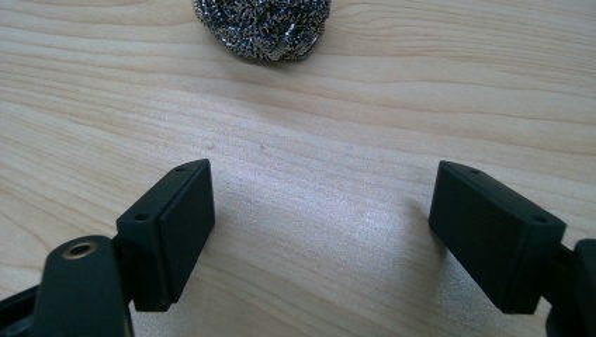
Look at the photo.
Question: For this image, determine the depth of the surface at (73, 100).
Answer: 12.9 cm

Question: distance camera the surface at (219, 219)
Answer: 10.5 cm

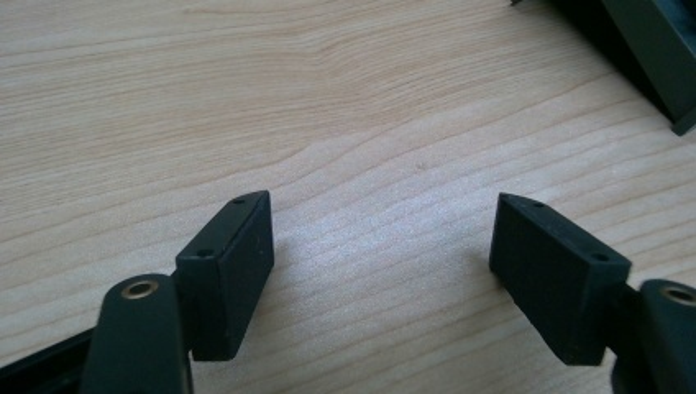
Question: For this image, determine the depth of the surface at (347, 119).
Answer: 13.6 cm

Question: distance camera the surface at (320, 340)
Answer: 9.9 cm

